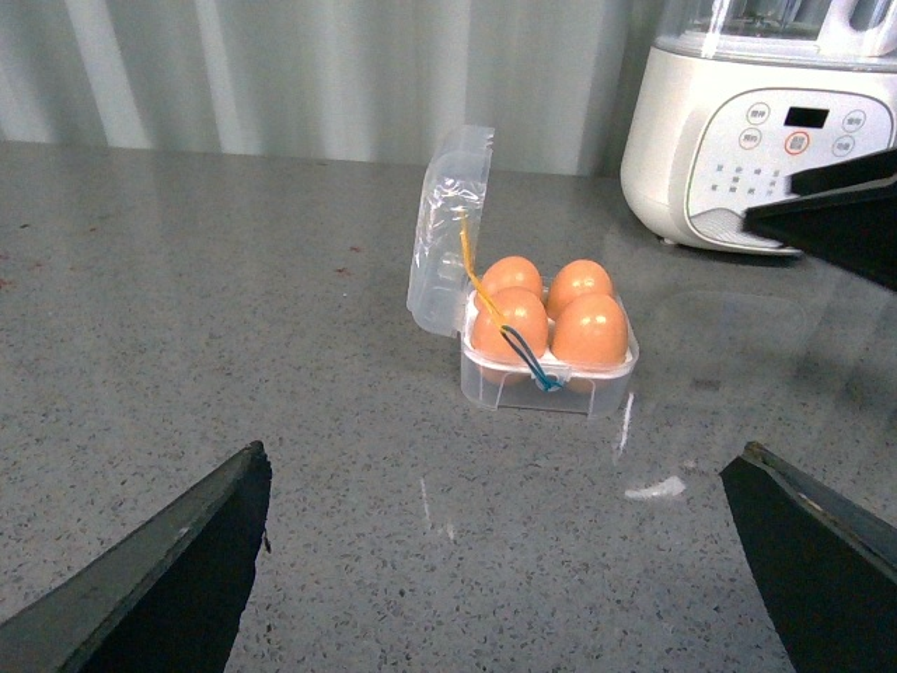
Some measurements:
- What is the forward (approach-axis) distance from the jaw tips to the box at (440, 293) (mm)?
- approximately 196 millimeters
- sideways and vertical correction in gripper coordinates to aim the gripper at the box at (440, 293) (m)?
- left: 0.012 meters; down: 0.057 meters
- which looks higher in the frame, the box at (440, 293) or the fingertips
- the box at (440, 293)
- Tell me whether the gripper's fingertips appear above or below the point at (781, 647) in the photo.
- above
